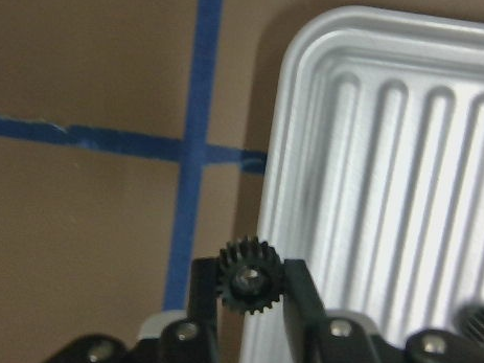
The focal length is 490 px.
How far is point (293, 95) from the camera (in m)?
0.20
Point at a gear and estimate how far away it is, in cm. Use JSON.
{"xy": [249, 264], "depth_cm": 14.5}
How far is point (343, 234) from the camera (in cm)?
21.2
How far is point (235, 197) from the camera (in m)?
0.21
